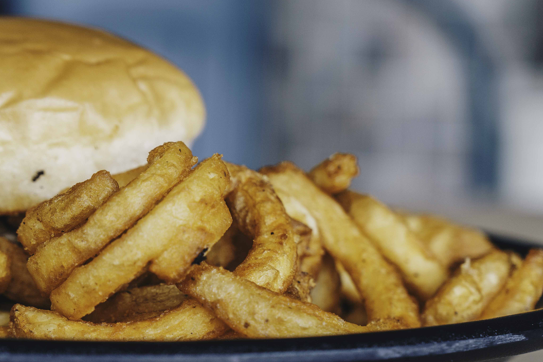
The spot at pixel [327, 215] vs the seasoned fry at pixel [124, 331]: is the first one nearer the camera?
no
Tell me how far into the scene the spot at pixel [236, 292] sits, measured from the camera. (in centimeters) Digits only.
20.5
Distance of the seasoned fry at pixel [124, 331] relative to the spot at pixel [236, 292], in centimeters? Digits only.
2.6
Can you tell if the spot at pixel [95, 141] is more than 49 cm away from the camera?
no
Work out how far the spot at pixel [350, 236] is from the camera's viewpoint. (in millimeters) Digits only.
258
